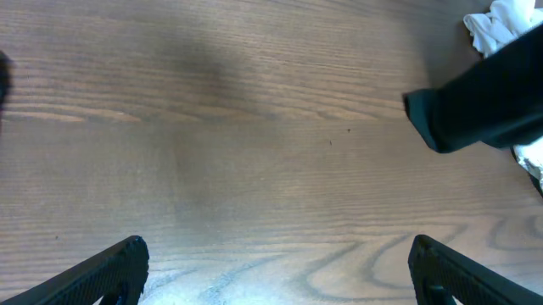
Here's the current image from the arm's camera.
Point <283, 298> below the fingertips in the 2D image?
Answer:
Yes.
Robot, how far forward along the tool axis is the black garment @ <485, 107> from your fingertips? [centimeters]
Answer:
Close to 30 centimeters.
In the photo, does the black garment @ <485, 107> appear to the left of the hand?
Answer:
no
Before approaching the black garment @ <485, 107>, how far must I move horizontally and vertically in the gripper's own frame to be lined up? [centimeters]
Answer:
It's 29 centimeters to the right and 4 centimeters down in the gripper's frame.
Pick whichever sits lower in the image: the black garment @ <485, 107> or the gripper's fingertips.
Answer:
In the image, the gripper's fingertips appear lower than the black garment @ <485, 107>.
